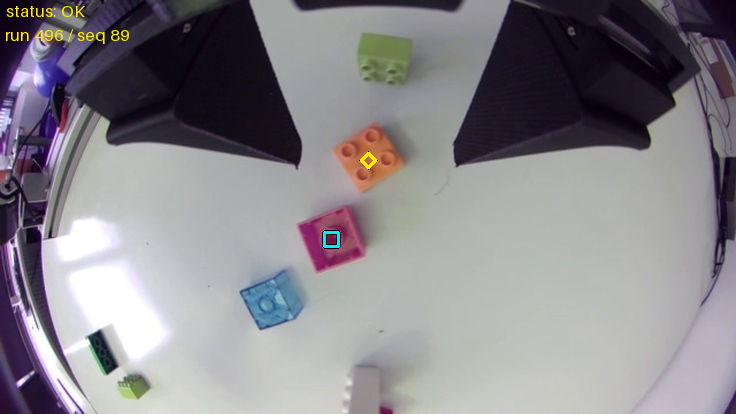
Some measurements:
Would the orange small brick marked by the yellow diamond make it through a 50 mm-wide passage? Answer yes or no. Yes.
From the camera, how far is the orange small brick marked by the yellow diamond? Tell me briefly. Approximately 152 mm.
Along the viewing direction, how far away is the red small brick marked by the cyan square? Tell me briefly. About 153 mm from the camera.
